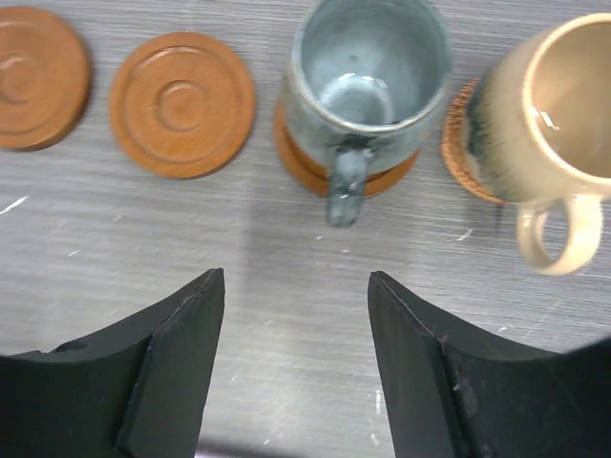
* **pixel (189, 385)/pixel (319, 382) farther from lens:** pixel (319, 382)
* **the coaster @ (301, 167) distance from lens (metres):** 0.27
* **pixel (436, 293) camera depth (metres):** 0.27
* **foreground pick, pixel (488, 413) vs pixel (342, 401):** pixel (488, 413)
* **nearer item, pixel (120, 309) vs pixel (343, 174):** pixel (343, 174)
